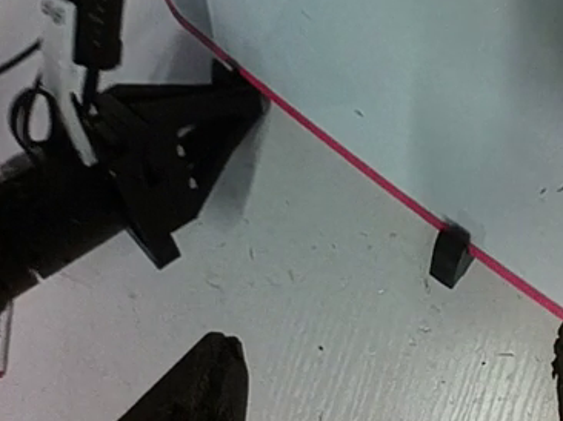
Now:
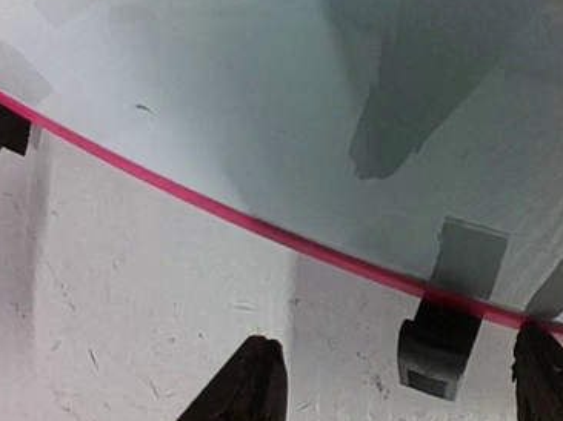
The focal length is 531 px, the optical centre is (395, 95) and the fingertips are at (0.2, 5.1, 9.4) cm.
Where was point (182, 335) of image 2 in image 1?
[321, 245]
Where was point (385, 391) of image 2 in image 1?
[428, 287]
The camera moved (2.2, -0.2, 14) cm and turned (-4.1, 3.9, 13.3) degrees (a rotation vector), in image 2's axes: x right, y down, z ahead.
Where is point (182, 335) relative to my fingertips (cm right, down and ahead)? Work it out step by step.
In image 1: (321, 245)
Lens distortion: too large to triangulate
Depth by eye ≈ 13.7 cm
Right of the camera ≈ -6.3 cm
Down from the camera ≈ 7.1 cm
From the fingertips = (right, down, depth) - fingertips = (-6.3, 7.1, 13.7) - (0.2, 5.1, 9.4) = (-6.5, 2.0, 4.3) cm
Between the fingers? no
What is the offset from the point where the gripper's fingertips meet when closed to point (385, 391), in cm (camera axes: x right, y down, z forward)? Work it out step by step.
In image 1: (428, 287)
Lens distortion: too large to triangulate
Depth by eye ≈ 12.1 cm
Right of the camera ≈ -0.2 cm
Down from the camera ≈ 7.5 cm
From the fingertips = (right, down, depth) - fingertips = (-0.2, 7.5, 12.1) - (0.2, 5.1, 9.4) = (-0.4, 2.4, 2.7) cm
Between the fingers? no
